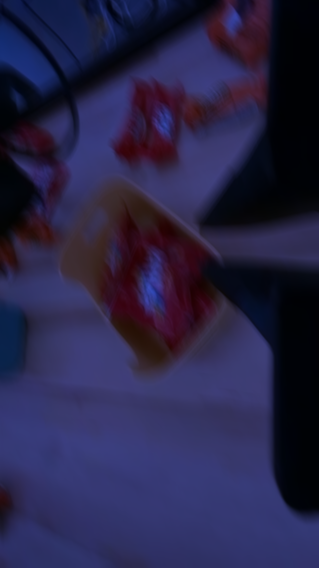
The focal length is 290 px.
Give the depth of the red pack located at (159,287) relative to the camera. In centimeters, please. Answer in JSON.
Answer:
{"answer_cm": 21.3}
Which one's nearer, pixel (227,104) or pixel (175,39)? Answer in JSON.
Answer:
{"answer": "pixel (227,104)"}
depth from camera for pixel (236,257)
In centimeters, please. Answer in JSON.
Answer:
{"answer_cm": 23.9}
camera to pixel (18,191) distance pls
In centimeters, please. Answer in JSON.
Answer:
{"answer_cm": 24.9}
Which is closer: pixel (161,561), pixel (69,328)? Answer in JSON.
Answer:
{"answer": "pixel (161,561)"}
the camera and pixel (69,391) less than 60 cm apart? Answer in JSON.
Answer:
{"answer": true}
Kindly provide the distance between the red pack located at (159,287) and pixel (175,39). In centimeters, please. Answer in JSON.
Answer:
{"answer_cm": 29.6}
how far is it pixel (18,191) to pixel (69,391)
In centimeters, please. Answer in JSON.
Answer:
{"answer_cm": 20.6}
